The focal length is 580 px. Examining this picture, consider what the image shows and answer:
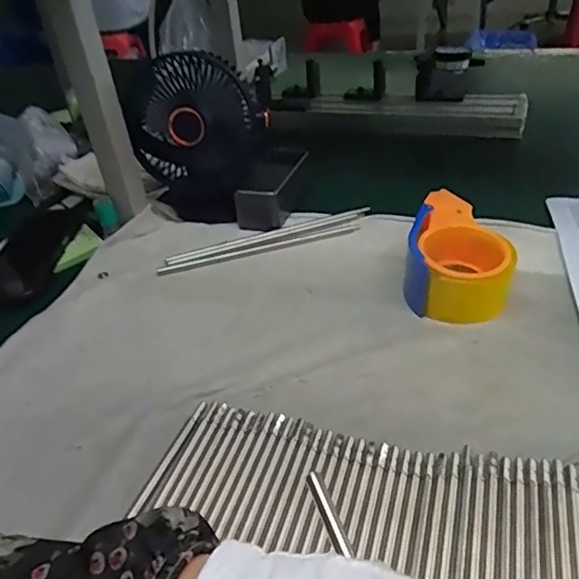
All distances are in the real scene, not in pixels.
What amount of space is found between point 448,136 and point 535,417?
521 mm

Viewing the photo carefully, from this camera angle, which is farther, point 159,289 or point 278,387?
point 159,289

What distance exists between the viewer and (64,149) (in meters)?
0.889

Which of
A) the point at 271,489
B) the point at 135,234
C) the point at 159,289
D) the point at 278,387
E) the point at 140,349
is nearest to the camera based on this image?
the point at 271,489

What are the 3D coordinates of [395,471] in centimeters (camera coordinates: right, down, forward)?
(7.1, 12.1, 38.3)

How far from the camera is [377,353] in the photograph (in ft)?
1.594

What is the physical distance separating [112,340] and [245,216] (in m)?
0.230

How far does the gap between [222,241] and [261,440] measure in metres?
0.303

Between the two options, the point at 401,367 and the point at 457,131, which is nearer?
the point at 401,367

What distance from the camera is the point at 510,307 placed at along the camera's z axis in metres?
0.516

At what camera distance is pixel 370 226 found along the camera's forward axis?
2.199 feet

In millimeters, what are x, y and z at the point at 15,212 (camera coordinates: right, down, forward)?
(-389, -109, 818)

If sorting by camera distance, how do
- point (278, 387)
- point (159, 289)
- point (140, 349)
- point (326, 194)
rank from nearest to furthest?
point (278, 387) → point (140, 349) → point (159, 289) → point (326, 194)

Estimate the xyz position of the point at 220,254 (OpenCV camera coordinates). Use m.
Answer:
(-0.077, -0.039, 0.648)

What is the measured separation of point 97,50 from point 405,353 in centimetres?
43.3

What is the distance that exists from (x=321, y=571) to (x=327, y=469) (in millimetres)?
174

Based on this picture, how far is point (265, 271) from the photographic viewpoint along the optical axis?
60.3cm

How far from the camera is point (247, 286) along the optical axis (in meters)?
0.584

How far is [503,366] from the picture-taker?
45.6 centimetres

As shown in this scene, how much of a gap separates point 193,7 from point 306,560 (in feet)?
2.498

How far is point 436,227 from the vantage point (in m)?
0.541

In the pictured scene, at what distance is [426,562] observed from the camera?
33.2 cm

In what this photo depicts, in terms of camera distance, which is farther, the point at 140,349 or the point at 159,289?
the point at 159,289
